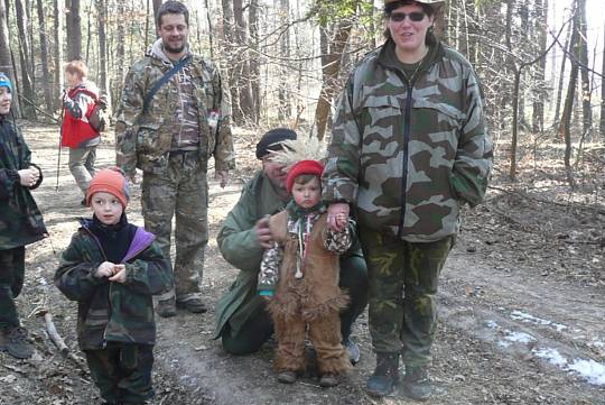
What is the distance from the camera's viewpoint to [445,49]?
3.41 meters

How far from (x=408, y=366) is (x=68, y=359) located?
99.7 inches

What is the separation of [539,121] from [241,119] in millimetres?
10152

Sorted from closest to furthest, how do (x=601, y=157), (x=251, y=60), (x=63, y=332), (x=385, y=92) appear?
(x=385, y=92)
(x=63, y=332)
(x=601, y=157)
(x=251, y=60)

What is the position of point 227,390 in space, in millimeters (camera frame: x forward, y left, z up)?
(3772, 498, -1256)

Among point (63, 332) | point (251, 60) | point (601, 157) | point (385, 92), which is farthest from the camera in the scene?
point (251, 60)

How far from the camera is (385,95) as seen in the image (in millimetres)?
3336

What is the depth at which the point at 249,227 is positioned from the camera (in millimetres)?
4016

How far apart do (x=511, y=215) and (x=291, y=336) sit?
5.37m

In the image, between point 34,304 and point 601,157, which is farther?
point 601,157

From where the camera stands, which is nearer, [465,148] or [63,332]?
[465,148]

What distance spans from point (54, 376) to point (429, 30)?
3.40m

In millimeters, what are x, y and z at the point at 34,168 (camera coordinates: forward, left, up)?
(4029, 1919, 241)

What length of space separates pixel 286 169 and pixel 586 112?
1014cm

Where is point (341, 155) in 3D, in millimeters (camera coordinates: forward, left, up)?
(3454, -226, 277)

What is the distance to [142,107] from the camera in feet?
15.4

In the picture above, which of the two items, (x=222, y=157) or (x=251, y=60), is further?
(x=251, y=60)

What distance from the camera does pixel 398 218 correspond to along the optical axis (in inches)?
133

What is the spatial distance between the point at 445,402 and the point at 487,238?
422 centimetres

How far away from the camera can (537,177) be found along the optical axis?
10630mm

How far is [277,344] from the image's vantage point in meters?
3.86

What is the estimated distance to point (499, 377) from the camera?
4.14 m

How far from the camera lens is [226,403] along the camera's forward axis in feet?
11.9
